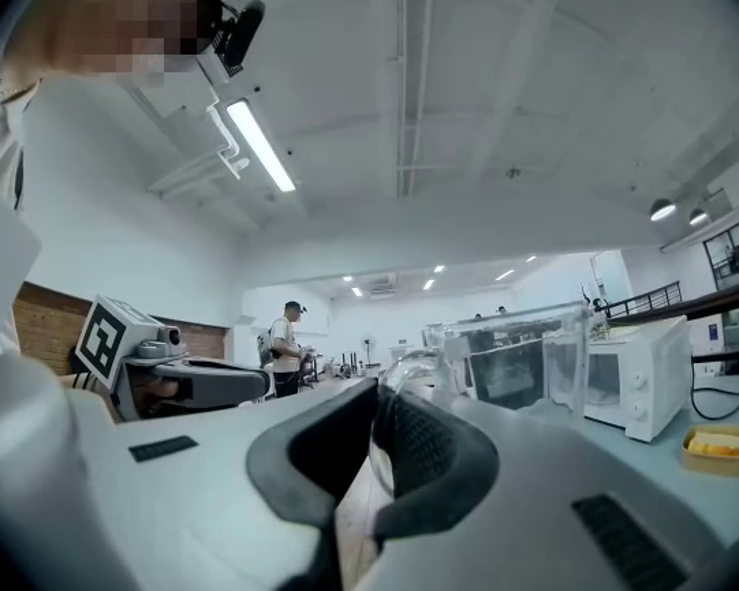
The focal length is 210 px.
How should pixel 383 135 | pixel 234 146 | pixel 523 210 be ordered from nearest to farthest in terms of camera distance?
pixel 234 146, pixel 383 135, pixel 523 210

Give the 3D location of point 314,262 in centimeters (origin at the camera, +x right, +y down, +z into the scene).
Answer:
(-88.9, -52.2, 326.9)

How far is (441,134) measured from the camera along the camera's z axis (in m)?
2.155

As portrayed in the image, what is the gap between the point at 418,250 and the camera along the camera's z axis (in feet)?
10.232

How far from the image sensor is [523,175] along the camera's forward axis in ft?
8.900

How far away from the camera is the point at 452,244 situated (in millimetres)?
3065

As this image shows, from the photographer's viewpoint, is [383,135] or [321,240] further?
[321,240]

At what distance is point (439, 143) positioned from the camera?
2.303 meters

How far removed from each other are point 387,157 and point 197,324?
3661 millimetres

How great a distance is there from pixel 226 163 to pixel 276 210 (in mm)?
1785

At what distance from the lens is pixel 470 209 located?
304.6cm

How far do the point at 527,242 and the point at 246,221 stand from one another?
4889 millimetres

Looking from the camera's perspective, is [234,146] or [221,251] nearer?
[234,146]

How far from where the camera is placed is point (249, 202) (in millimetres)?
2912

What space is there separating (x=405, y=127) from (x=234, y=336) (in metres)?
3.939

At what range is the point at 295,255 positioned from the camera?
10.887 feet

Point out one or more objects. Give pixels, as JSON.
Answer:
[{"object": "cup", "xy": [518, 348]}]

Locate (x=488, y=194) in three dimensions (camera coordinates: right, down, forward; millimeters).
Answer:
(2083, -1761, 3018)
